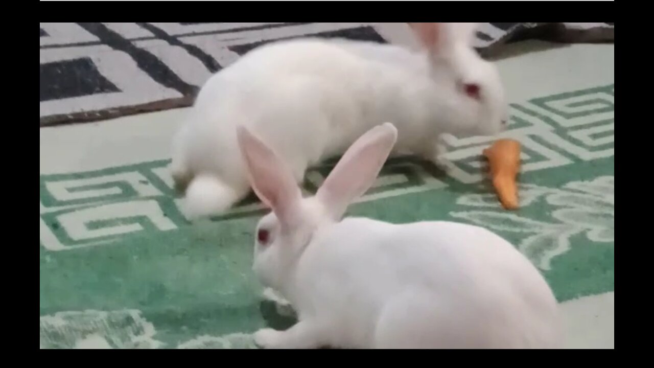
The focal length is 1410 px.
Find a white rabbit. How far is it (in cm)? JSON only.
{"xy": [333, 107], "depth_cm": 156.7}
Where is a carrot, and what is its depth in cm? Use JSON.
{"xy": [505, 170], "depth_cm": 159.5}
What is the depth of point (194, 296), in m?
1.355
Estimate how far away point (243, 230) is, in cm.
146.4
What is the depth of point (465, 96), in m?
1.612
